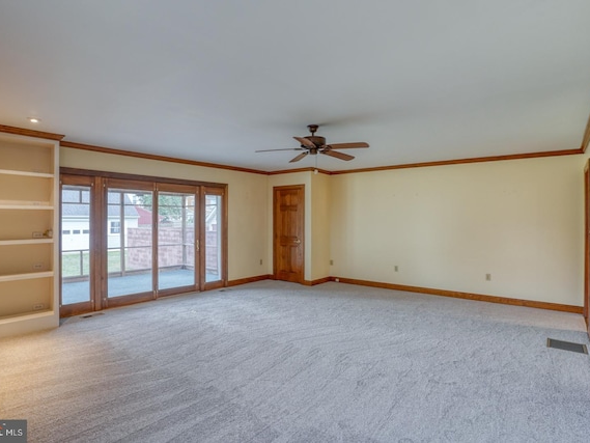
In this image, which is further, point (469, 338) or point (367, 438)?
point (469, 338)

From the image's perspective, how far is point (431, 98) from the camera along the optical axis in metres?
3.16

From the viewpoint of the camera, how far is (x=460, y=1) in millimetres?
1790

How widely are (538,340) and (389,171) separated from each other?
394 centimetres

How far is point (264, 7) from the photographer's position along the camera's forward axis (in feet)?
5.95

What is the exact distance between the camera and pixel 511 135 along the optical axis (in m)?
4.52

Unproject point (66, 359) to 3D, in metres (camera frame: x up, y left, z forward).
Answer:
(-1.40, 2.31, 3.41)

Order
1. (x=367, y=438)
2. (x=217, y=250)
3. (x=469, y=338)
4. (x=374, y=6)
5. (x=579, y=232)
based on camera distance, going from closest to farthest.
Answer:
(x=374, y=6)
(x=367, y=438)
(x=469, y=338)
(x=579, y=232)
(x=217, y=250)

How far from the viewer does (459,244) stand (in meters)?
6.25

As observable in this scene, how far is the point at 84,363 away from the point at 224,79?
118 inches

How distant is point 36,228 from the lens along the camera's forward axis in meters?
4.53

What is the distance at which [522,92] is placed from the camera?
120 inches

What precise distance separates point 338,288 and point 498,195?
131 inches

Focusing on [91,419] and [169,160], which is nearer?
[91,419]

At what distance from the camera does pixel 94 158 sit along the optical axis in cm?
516

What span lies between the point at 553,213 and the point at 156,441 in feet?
20.1

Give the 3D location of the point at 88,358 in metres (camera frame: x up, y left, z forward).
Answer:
(-1.40, 2.11, 3.44)

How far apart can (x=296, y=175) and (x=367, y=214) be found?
1762 mm

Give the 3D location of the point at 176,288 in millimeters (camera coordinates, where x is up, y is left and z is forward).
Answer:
(-1244, 2189, 6259)

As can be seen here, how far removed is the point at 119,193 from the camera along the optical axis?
18.1 ft

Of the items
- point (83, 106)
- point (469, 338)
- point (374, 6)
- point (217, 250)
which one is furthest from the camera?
point (217, 250)

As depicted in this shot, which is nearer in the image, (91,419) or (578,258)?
(91,419)

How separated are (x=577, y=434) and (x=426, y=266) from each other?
4.36m
